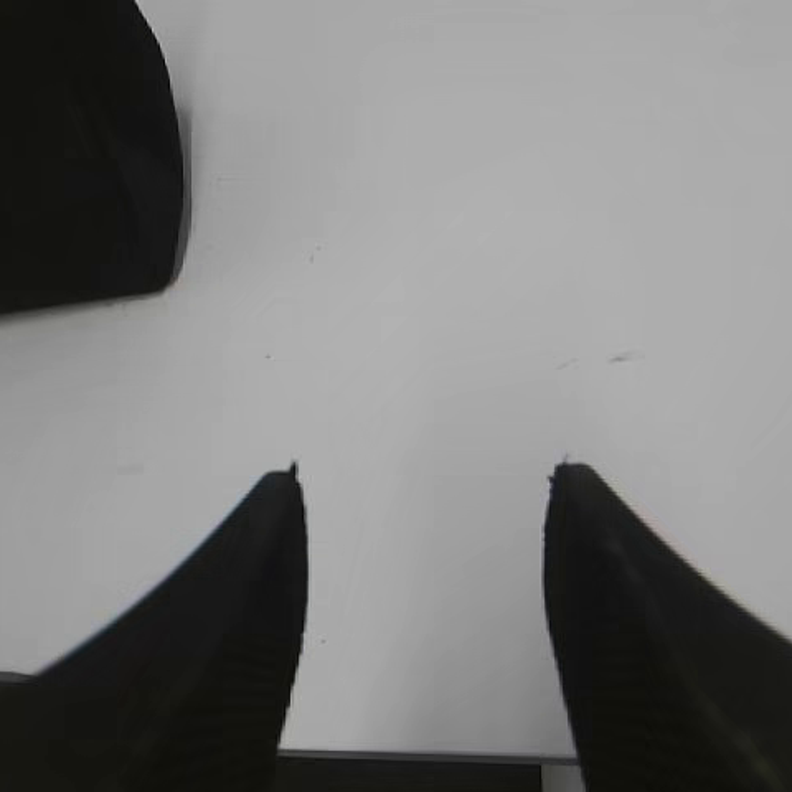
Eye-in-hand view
left or right of the jaws: the bag at pixel (47, 157)
Use a full sentence.
=> To reach the bag at pixel (47, 157), the hand has to go left.
In the direction the gripper is pointing, how far off is the bag at pixel (47, 157) (centimetres)? Use a full sentence.
=> Counting only the direction the gripper points, the bag at pixel (47, 157) is ahead of the jaw tips by 26.4 centimetres.
